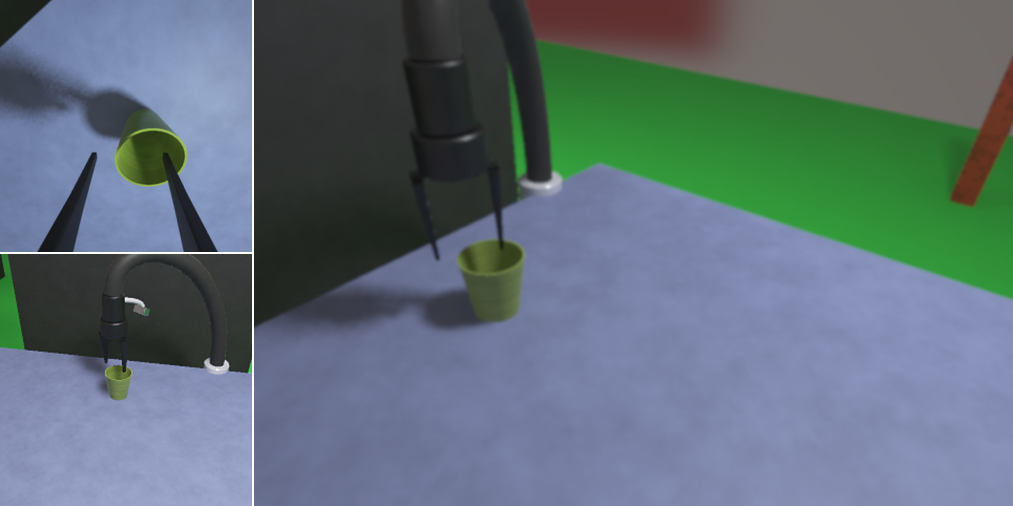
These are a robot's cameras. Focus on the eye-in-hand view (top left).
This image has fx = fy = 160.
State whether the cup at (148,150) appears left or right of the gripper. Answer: right
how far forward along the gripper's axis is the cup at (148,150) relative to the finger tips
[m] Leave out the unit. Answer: 0.065
